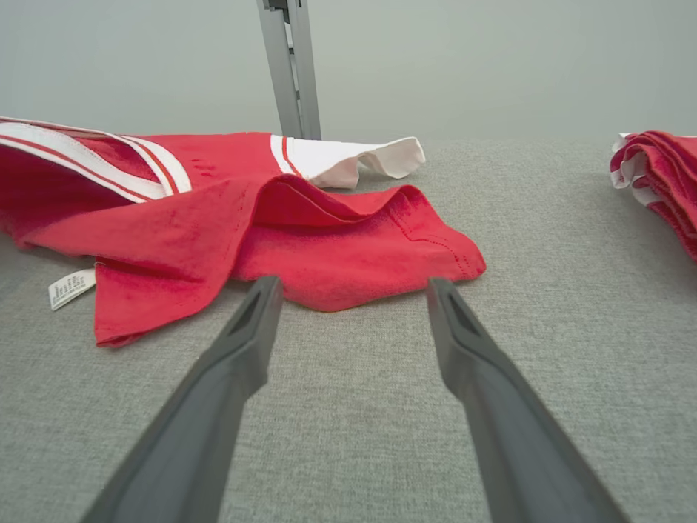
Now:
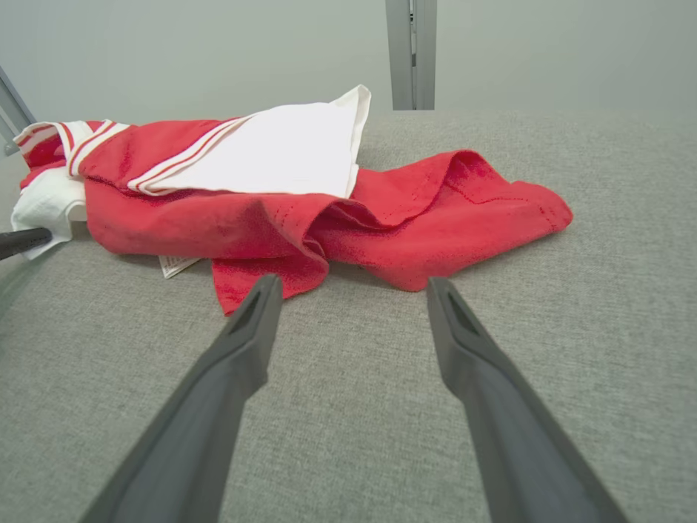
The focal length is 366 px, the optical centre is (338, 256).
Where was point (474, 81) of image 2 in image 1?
[353, 112]
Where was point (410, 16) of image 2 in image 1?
[290, 50]
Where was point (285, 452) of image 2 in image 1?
[114, 468]
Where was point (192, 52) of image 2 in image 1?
[73, 83]
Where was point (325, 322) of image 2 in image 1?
[164, 345]
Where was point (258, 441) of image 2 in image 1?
[89, 462]
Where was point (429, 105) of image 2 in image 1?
[316, 134]
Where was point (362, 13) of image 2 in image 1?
[244, 49]
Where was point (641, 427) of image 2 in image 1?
[412, 400]
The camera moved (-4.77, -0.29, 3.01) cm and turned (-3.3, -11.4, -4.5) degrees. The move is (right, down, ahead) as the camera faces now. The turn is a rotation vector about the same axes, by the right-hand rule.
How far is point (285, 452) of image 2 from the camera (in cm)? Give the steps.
Match in image 1: (114, 468)
Lens distortion: small
With the camera's turn undone = (114, 468) rotated by (3.3, 11.4, 4.5) degrees = (196, 409)
Shift in x = 196 - 285 = -89 px
Pixels from centre = 196 - 338 = -142 px
Depth = (focal length * move right - pixels from centre * move ahead) / shift = (366 * (-4.77) - (-142) * 3.01) / (-89) = (-1745.82 - (-427.42)) / (-89) = -1318.4 / (-89) = 14.8 cm
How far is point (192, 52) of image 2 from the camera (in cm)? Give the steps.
Match in image 1: (73, 83)
Lens distortion: too large to triangulate
Depth by eye ~ 71.5 cm
